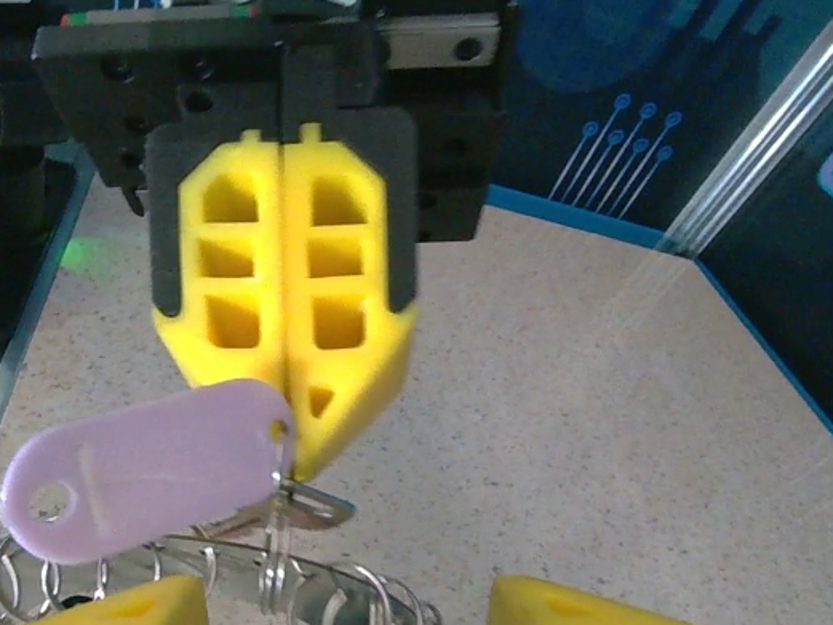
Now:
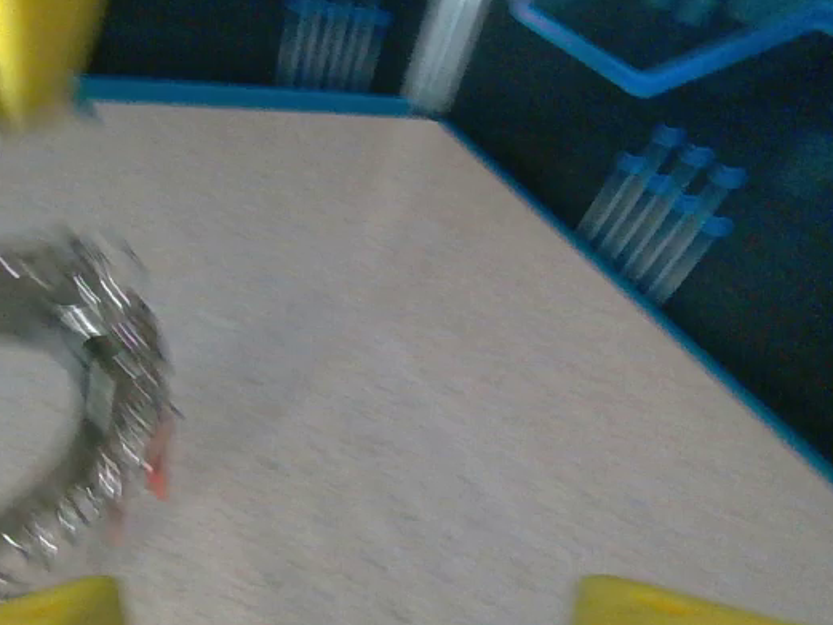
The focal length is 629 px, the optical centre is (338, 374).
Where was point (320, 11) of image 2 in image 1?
[603, 135]
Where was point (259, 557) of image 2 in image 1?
out of view
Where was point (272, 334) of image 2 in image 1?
[511, 438]
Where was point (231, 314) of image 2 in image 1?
[476, 407]
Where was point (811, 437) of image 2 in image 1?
out of view
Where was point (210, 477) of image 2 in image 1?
[440, 562]
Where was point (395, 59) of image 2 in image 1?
[661, 191]
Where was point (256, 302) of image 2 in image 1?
[500, 402]
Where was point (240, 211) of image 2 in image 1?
[495, 308]
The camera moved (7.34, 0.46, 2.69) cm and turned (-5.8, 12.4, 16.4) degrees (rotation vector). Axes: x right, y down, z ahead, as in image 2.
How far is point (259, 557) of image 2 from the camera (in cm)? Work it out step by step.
Same point in image 1: out of view, so can't triangulate
Estimated depth ≈ 31.6 cm
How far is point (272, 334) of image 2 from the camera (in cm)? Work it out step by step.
Same point in image 1: (511, 438)
Lens distortion: small
Without the rotation = (511, 438) rotated by (5.8, -12.4, -16.4) degrees = (374, 343)
Disparity in x = 374 − 272 = 102 px
Pixels from centre = 374 − 338 = 36 px
Depth = (focal length × move right − pixels from centre × move ahead) / disparity = (629 × 7.34 − 36 × 2.69) / 102 = (4616.86 − 96.84) / 102 = 4520.02 / 102 = 44.3 cm
